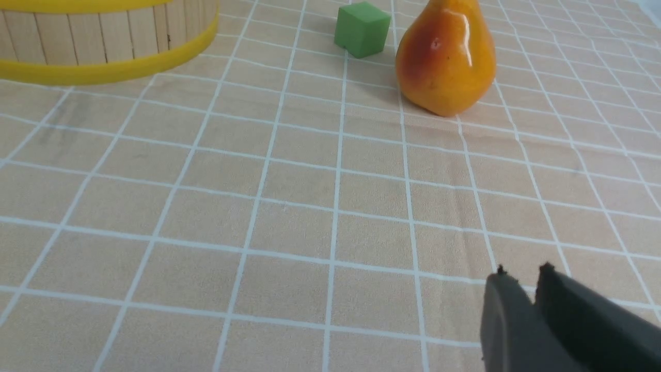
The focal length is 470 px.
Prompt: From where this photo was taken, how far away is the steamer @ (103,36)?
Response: Around 32.1 cm

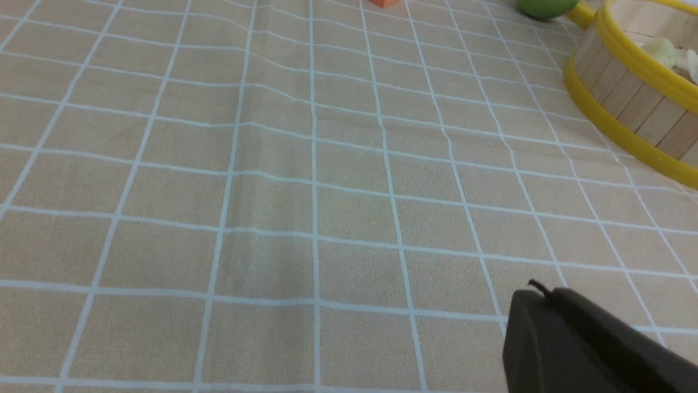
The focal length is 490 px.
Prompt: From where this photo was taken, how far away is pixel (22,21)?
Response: Around 31.9 cm

